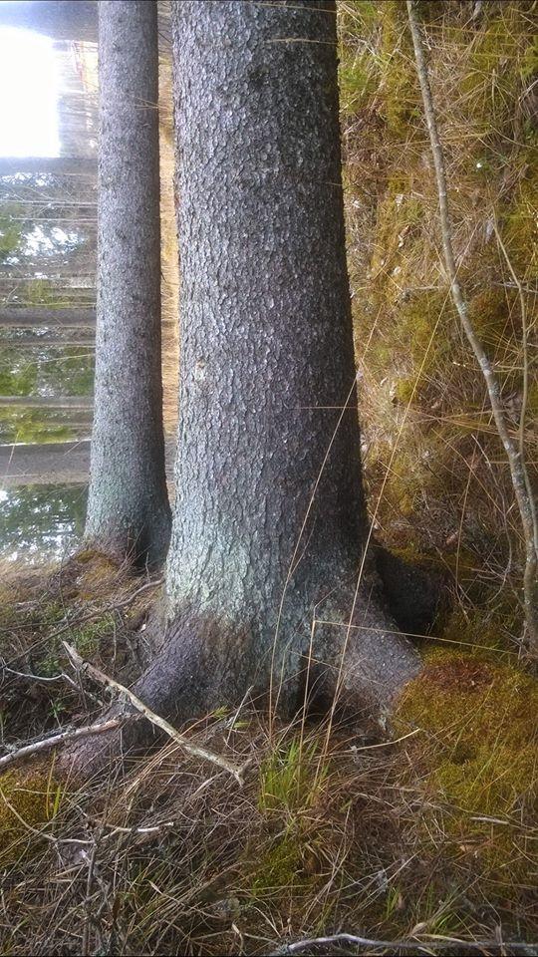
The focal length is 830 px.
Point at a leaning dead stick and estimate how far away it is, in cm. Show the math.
Location: (152, 715)
Opposite edges: (63, 643), (242, 781)
Size in pixels = sqrt((242 - 63)^2 + (781 - 643)^2) = 226 px
Physical size ≈ 44.0 cm
Depth = focal length * physical size / size in pixels = 830 * 44.0 / 226 = 161.6 cm
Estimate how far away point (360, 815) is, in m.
1.438
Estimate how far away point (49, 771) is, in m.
1.592
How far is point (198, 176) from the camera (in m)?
1.656
